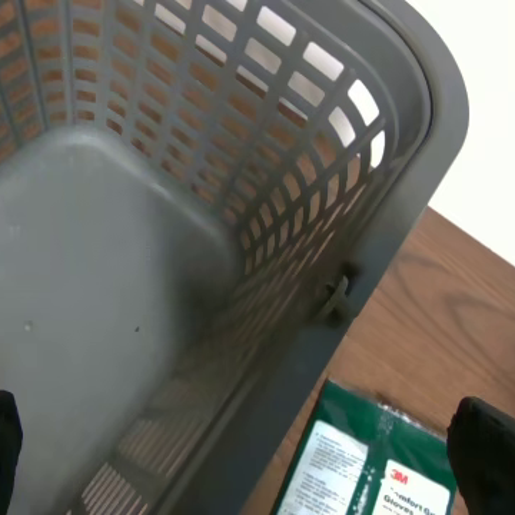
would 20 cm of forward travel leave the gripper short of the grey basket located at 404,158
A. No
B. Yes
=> A. No
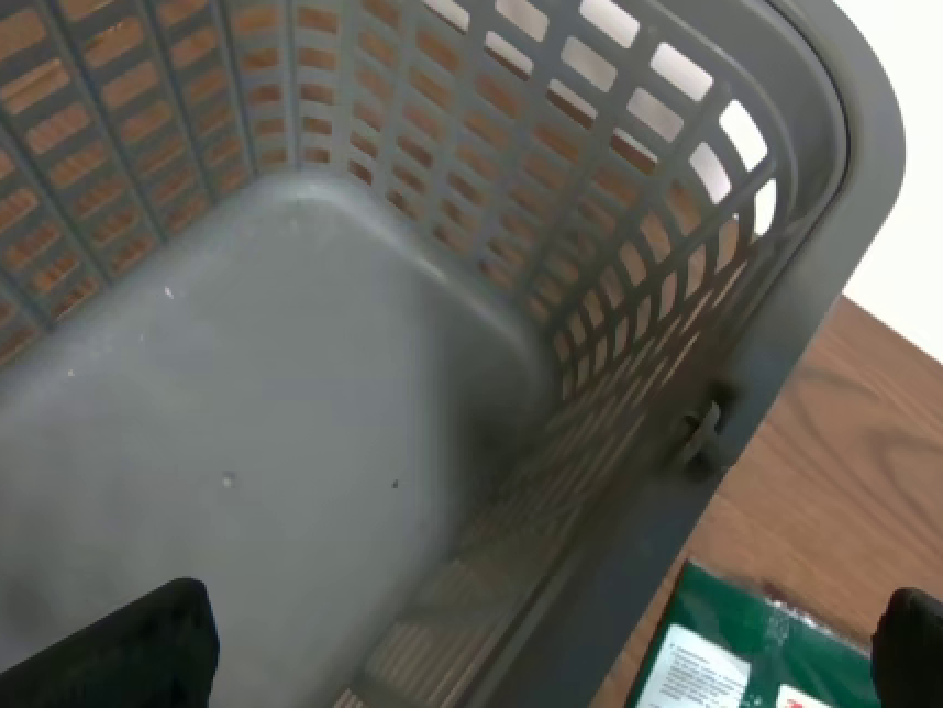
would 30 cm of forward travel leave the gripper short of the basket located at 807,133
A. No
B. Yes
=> A. No
